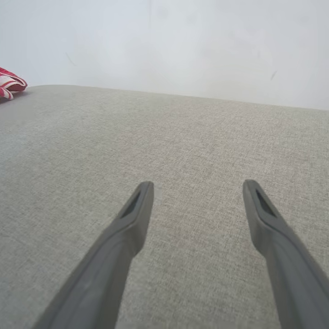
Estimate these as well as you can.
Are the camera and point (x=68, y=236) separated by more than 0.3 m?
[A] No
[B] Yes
[A] No

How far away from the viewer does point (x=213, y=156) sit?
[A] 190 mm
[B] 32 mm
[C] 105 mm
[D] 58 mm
[A] 190 mm

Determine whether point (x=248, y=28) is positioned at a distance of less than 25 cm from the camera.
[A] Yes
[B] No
[B] No

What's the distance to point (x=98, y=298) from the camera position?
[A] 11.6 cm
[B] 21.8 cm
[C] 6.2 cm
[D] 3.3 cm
[C] 6.2 cm

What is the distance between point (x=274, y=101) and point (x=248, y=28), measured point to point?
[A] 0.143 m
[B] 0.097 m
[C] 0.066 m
[A] 0.143 m

